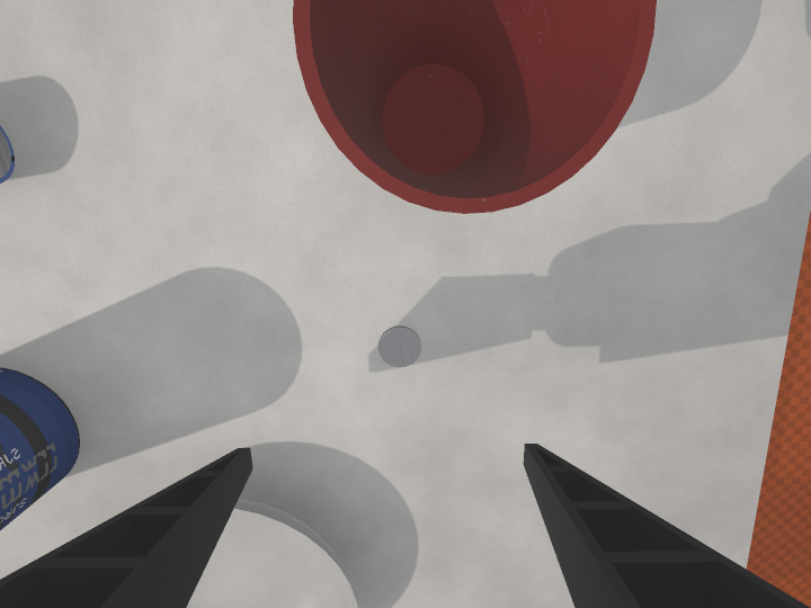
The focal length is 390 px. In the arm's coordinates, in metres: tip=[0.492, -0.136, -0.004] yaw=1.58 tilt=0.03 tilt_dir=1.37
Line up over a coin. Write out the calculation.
Coin: pixel (399, 346)
Spot straight below the gripper: (389, 391)
Error right in the image: about 0.005 m
Error up in the image: about 0.024 m
Image right, in the arm's axes = (cos(yaw), sin(yaw)) = (cos(1.58), sin(1.58)) = (-0.009, 1.000)
Image up, in the arm's axes = (-sin(yaw), cos(yaw)) = (-1.000, -0.009)
Move = error right * image right + error up * image up = 0.005 * (-0.009, 1.000) + 0.024 * (-1.000, -0.009) = (-0.024, 0.005) m
Goal = tip + move = (0.492, -0.136) + (-0.024, 0.005) = (0.468, -0.131) m
Length of the move = sqrt((-0.024)^2 + 0.005^2) = 0.025 m
Already lined up (within 0.02 m)? 0.025 >= 0.02, so no
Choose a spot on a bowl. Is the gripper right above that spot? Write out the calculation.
Bowl: pixel (272, 565)
Spot straight below the gripper: (389, 391)
Error right in the image: about -0.066 m
Error up in the image: about -0.097 m
Image right, in the arm's axes = (cos(yaw), sin(yaw)) = (cos(1.58), sin(1.58)) = (-0.009, 1.000)
Image up, in the arm's axes = (-sin(yaw), cos(yaw)) = (-1.000, -0.009)
Move = error right * image right + error up * image up = -0.066 * (-0.009, 1.000) + (-0.097) * (-1.000, -0.009) = (0.098, -0.065) m
Goal = tip + move = (0.492, -0.136) + (0.098, -0.065) = (0.590, -0.201) m
Length of the move = sqrt(0.098^2 + (-0.065)^2) = 0.118 m
Lined up (within 0.02 m)? 0.118 >= 0.02, so no
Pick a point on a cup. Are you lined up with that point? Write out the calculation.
Cup: pixel (471, 90)
Spot straight below the gripper: (389, 391)
Error right in the image: about 0.035 m
Error up in the image: about 0.129 m
Image right, in the arm's axes = (cos(yaw), sin(yaw)) = (cos(1.58), sin(1.58)) = (-0.009, 1.000)
Image up, in the arm's axes = (-sin(yaw), cos(yaw)) = (-1.000, -0.009)
Move = error right * image right + error up * image up = 0.035 * (-0.009, 1.000) + 0.129 * (-1.000, -0.009) = (-0.129, 0.034) m
Goal = tip + move = (0.492, -0.136) + (-0.129, 0.034) = (0.363, -0.102) m
Length of the move = sqrt((-0.129)^2 + 0.034^2) = 0.133 m
Lined up (within 0.02 m)? 0.133 >= 0.02, so no
